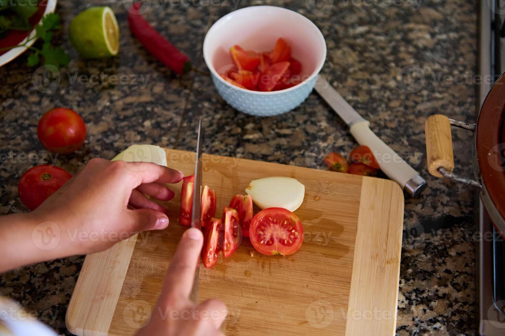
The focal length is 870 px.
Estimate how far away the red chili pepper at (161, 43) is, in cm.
105.8
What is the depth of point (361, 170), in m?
0.957
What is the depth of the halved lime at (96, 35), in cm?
102.8
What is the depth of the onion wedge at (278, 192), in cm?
90.0
